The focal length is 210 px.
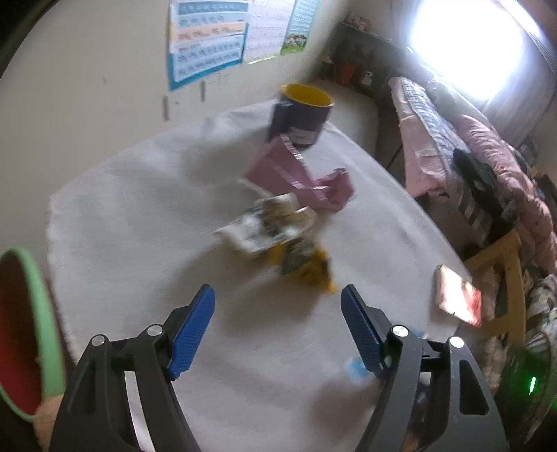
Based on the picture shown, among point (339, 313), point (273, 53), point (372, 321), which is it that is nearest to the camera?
point (372, 321)

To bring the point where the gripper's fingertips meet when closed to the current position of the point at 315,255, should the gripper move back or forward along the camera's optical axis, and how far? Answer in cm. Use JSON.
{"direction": "forward", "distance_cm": 6.7}

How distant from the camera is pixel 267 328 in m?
0.187

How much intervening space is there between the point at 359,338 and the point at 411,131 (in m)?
0.812

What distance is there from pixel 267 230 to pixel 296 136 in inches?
7.37

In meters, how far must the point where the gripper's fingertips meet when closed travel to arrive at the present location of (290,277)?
0.088

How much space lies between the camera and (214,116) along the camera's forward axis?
1.061 feet

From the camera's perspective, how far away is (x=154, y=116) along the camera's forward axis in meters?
0.465

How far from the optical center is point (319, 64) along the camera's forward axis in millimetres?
1538

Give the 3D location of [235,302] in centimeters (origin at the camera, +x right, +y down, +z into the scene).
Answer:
(-4.1, 6.5, 19.3)

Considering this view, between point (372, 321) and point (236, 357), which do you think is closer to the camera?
point (372, 321)

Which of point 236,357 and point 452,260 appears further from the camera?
point 452,260

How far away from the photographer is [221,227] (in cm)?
22.9

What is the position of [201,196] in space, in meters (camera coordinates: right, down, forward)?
(-0.093, -0.045, 0.242)

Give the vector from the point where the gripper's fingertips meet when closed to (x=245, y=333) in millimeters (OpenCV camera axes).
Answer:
(-31, 56, 50)

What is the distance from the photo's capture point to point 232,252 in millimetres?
217

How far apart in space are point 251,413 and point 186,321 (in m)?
0.140

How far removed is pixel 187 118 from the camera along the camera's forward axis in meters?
0.606

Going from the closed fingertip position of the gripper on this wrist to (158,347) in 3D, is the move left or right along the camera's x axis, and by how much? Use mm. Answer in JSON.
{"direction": "left", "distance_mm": 46}

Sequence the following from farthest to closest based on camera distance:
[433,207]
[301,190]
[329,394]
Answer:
1. [433,207]
2. [301,190]
3. [329,394]

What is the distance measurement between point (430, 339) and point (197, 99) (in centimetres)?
87.2

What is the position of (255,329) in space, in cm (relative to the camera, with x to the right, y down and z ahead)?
(-2.2, 8.9, 18.4)

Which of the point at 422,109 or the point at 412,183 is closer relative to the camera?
the point at 412,183

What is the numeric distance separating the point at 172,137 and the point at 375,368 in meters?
0.361

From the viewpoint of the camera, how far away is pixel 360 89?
70.10 inches

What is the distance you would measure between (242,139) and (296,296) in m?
0.244

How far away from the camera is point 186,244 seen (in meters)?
0.210
